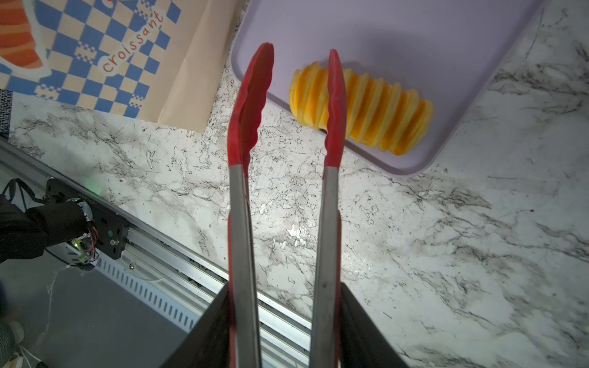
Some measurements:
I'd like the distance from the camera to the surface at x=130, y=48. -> Depth: 16.6 centimeters.
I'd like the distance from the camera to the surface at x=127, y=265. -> Depth: 36.1 centimeters.
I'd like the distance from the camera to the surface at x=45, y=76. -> Depth: 13.5 centimeters.
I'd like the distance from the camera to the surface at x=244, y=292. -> Depth: 7.5 centimeters.
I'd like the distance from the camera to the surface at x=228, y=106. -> Depth: 28.7 centimeters.
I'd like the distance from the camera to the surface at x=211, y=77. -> Depth: 26.6 centimeters.
